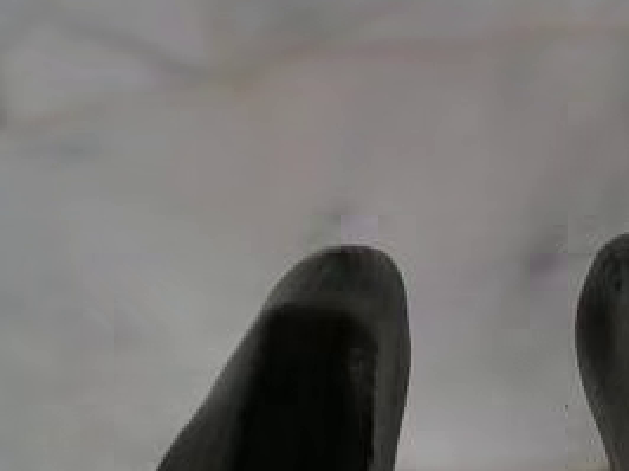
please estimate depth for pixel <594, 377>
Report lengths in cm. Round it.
9
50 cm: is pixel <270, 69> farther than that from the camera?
yes
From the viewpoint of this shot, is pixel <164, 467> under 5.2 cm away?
no
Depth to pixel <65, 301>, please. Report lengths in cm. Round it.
83
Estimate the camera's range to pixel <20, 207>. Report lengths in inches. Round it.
33
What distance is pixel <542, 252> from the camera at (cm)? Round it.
72
